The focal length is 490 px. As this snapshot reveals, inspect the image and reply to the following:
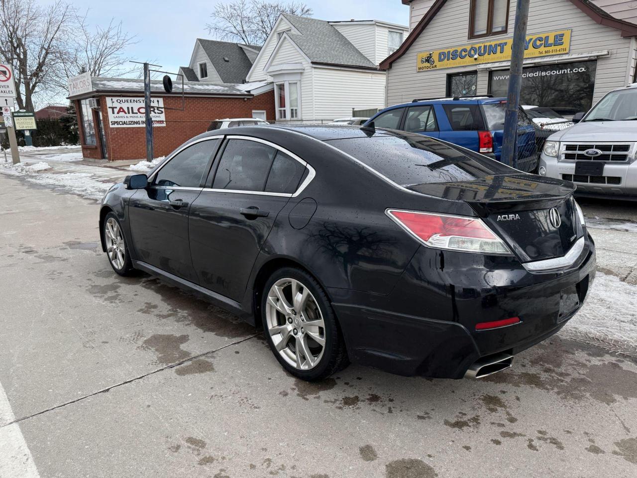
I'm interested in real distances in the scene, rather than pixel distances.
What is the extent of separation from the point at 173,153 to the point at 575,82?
13.6 metres

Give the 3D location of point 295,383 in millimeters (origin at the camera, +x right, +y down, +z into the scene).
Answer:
(-145, 923, 3139)

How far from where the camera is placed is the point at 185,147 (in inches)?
171

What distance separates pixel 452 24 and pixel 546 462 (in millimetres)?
16490

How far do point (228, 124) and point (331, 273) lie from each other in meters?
14.5

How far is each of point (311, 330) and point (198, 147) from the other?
2042 mm

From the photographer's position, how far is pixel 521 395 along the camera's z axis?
2967mm

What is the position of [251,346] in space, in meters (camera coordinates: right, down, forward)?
(-0.50, 0.80, 3.67)

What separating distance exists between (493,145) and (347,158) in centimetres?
614

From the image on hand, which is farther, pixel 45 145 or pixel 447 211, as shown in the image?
pixel 45 145

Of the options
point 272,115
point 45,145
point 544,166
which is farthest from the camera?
point 45,145

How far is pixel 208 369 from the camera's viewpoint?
3.33 meters

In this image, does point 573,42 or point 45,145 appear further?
point 45,145

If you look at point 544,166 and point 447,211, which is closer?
point 447,211

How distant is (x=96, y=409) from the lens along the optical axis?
2.88 meters

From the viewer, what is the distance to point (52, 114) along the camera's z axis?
2378 inches

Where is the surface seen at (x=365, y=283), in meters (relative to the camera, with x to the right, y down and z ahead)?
(0.25, 0.24, 2.60)

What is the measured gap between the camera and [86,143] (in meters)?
23.6

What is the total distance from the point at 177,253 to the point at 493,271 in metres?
2.66

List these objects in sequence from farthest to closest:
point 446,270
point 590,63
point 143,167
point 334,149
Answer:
point 143,167 > point 590,63 > point 334,149 > point 446,270

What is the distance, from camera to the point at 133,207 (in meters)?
4.73

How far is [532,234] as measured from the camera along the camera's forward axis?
2617 mm

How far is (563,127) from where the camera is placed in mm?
10695
